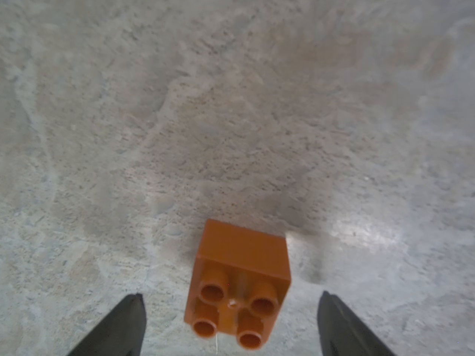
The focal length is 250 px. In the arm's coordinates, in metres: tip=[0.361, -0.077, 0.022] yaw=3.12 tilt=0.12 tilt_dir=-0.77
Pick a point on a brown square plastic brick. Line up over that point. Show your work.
Brown square plastic brick: pixel (243, 264)
Going straight down, the gripper lands at: (232, 303)
Gap right in the image ≈ 0.003 m
Gap up in the image ≈ 0.025 m
Image right, in the arm's axes = (cos(yaw), sin(yaw)) = (cos(3.12), sin(3.12)) = (-1.000, 0.022)
Image up, in the arm's axes = (-sin(yaw), cos(yaw)) = (-0.022, -1.000)
Move = gap right · image right + gap up · image up = 0.003 · (-1.000, 0.022) + 0.025 · (-0.022, -1.000) = (-0.004, -0.025) m
New position = tip + move = (0.361, -0.077) + (-0.004, -0.025) = (0.357, -0.102) m
Distance to move = √((-0.004)² + (-0.025)²) = 0.025 m
Lined up before the move (within 0.02 m)? 0.025 ≥ 0.02, so no
